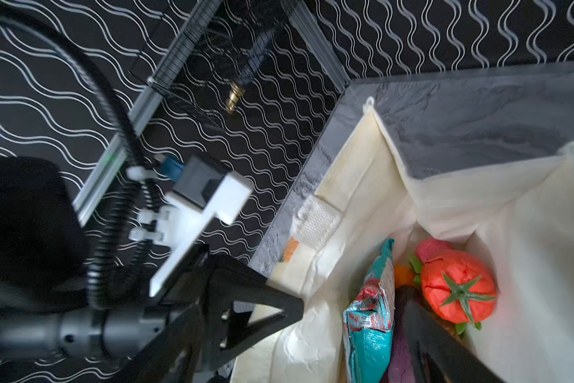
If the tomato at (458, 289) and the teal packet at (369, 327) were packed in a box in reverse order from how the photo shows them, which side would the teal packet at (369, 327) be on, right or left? right
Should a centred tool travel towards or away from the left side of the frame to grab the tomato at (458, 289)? away from
